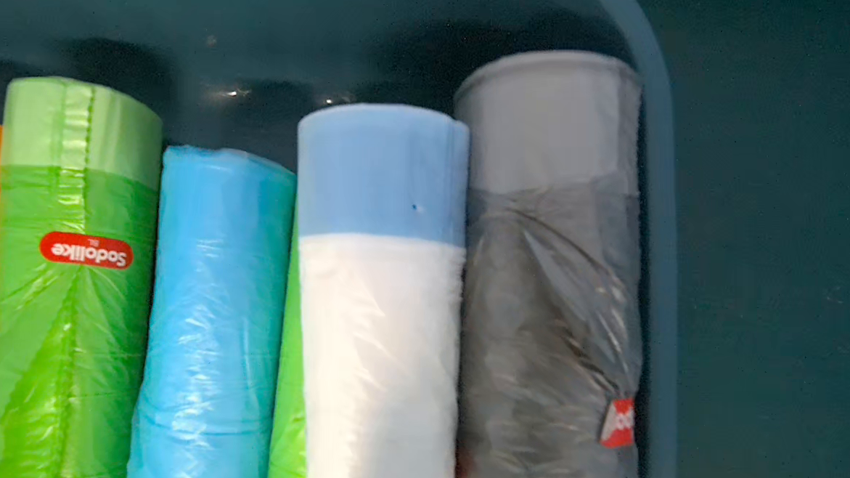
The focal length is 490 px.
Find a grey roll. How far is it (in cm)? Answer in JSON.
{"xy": [546, 107], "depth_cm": 11.5}
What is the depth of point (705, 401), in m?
0.20
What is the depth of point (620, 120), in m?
0.11
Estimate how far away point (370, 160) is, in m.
0.11
